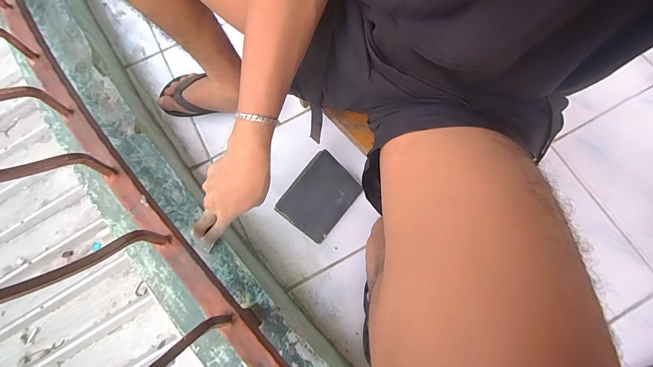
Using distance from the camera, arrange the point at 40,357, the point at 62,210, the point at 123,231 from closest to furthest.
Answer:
the point at 123,231, the point at 40,357, the point at 62,210

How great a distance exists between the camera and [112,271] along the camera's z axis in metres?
1.537

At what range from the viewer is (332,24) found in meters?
0.361

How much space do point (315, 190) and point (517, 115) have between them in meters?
0.323

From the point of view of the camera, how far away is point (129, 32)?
27.57 inches

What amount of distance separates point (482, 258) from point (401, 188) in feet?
0.366

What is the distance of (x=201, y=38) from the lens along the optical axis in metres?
0.436

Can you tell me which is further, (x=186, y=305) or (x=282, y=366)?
(x=186, y=305)

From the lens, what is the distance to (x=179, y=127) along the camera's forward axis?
0.639 m

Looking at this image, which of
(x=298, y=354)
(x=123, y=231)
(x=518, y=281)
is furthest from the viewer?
(x=123, y=231)

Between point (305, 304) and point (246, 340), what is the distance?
0.187 m

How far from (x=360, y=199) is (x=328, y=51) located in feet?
0.937

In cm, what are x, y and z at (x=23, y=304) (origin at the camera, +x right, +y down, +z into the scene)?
(-149.4, 59.6, 151.2)

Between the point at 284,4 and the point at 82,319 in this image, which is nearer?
the point at 284,4

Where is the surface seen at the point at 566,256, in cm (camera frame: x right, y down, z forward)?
(12.9, 3.9, 16.5)

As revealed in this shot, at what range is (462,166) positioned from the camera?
0.222 metres

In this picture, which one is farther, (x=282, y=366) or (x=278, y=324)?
(x=278, y=324)

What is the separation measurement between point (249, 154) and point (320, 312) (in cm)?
32.4

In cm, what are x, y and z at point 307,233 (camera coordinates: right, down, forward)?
(-3.3, 8.7, 53.7)

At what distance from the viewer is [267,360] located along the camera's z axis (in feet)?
1.152

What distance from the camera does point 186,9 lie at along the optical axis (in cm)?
39.7

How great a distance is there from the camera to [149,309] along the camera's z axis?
4.886 ft

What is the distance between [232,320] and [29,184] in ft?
6.318
